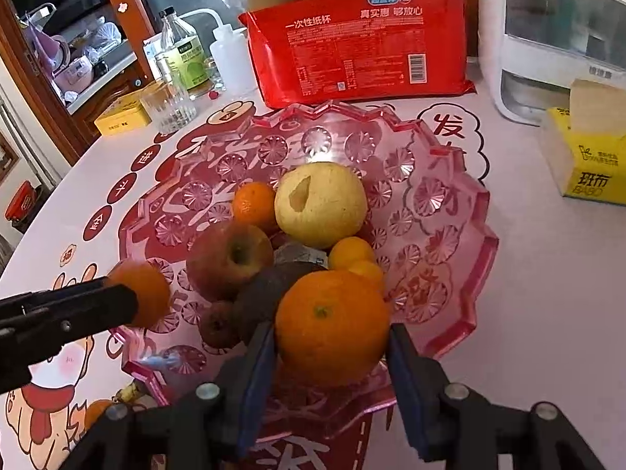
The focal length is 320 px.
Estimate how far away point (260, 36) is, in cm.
32.1
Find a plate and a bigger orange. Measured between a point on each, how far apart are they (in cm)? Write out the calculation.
Plate: pixel (479, 224), depth ≈ 17.0 cm
Bigger orange: pixel (332, 327), depth ≈ 10.3 cm
Offset in the image plane ≈ 9.6 cm
Depth offset = 17.0 - 10.3 = 6.7 cm
Straight-line distance = √(offset in the image plane² + depth offset²) = √(9.6² + 6.7²) = 11.7 cm
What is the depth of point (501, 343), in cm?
18.9
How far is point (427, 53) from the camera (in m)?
0.32
